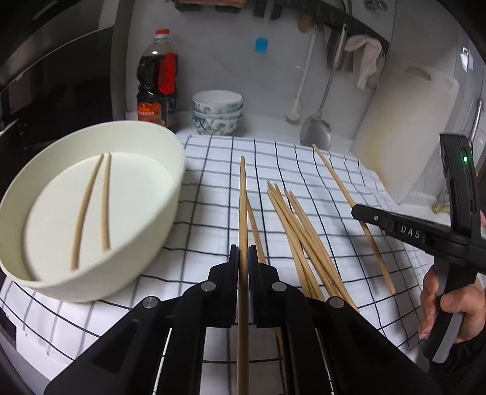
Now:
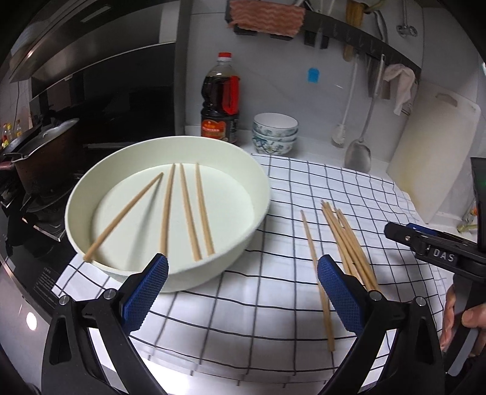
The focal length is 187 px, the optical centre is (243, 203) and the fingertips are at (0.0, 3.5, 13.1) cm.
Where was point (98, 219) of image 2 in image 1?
[28, 228]
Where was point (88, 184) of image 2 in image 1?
[17, 191]
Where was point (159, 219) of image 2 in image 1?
[76, 219]
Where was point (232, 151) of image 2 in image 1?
[155, 132]
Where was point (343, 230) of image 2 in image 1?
[294, 217]
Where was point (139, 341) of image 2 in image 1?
[64, 356]
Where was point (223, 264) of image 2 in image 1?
[133, 267]
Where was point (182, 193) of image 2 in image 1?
[103, 185]
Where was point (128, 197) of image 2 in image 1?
[55, 198]
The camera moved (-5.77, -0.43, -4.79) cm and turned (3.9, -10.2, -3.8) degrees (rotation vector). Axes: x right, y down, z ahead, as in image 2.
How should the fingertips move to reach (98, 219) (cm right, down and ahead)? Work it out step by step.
Same point in image 1: (28, 228)
Lens distortion: too large to triangulate
Depth by eye ≈ 22.2 cm
Right of the camera ≈ -22.3 cm
Down from the camera ≈ 2.5 cm
Offset = (right, down, depth) − fingertips = (-22.3, 2.5, 22.2) − (0.0, 3.5, 13.1) = (-22.3, -1.0, 9.1) cm
Would closing now pinch that exact spot? no
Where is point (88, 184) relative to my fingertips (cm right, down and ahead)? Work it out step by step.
Same point in image 1: (17, 191)
Lens distortion: too large to triangulate
Depth by eye ≈ 21.9 cm
Right of the camera ≈ -24.6 cm
Down from the camera ≈ -2.9 cm
Offset = (right, down, depth) − fingertips = (-24.6, -2.9, 21.9) − (0.0, 3.5, 13.1) = (-24.6, -6.4, 8.8) cm
Would closing now pinch that exact spot? no
